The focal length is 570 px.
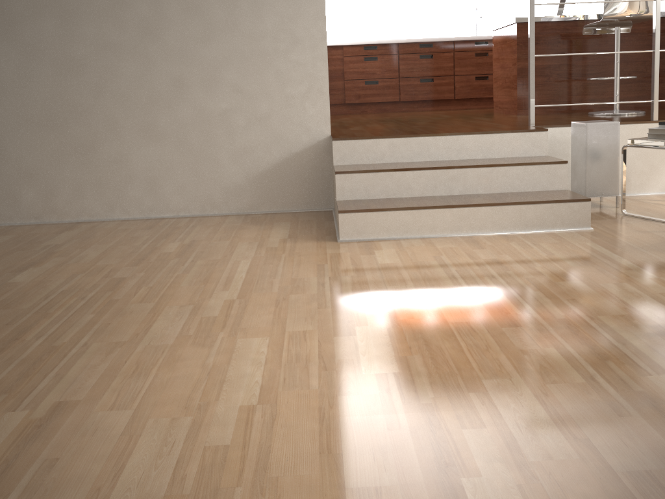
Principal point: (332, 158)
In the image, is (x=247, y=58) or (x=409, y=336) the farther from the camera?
(x=247, y=58)

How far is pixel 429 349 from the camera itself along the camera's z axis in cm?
154

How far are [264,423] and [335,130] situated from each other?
2.68 metres

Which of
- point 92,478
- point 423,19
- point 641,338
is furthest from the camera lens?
point 423,19

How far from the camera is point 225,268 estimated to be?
2.35 meters

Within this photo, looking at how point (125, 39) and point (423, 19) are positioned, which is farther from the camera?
point (423, 19)

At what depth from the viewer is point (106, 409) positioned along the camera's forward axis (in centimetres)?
131

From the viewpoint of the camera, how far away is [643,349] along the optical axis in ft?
4.88

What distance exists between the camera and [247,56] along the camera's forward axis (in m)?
3.31

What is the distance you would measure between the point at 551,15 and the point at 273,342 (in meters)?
6.41

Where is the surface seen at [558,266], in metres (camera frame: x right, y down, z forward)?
(0.87, 0.42, 2.19)

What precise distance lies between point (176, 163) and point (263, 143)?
53 cm

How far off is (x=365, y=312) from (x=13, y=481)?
3.40 ft

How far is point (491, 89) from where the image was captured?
6.35m

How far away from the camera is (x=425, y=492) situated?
1.00m

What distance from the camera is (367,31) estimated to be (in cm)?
686

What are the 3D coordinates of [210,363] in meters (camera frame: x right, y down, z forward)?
(-0.32, 0.55, 1.51)

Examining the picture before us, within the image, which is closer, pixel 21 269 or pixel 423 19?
pixel 21 269

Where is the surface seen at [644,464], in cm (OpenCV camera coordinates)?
(57, 56, 104)

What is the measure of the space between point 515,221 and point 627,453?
5.50ft

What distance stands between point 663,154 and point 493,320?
2.38 m

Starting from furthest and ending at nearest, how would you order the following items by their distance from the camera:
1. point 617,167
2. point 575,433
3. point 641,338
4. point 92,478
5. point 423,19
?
point 423,19
point 617,167
point 641,338
point 575,433
point 92,478

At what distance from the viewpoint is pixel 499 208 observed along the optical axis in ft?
8.84
